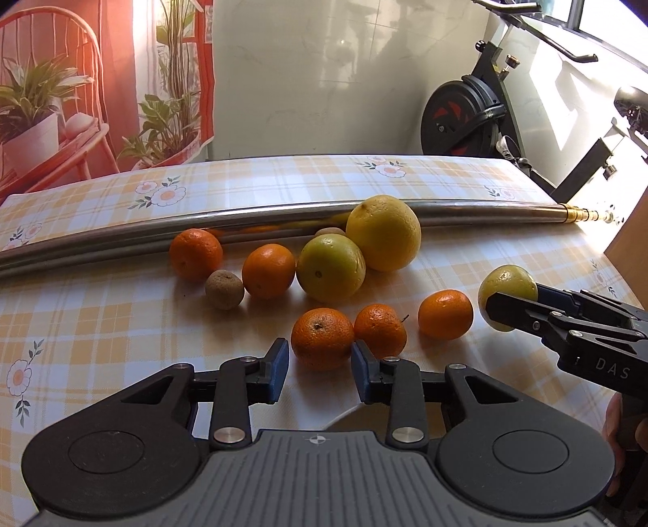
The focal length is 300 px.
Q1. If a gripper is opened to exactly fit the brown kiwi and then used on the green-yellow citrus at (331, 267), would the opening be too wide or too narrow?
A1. Too narrow.

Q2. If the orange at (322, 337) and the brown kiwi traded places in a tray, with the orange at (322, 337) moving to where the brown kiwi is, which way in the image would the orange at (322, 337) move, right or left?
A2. Left.

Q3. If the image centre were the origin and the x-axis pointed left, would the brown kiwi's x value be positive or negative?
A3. Positive.

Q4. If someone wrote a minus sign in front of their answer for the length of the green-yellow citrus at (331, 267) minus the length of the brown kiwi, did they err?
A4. Yes.

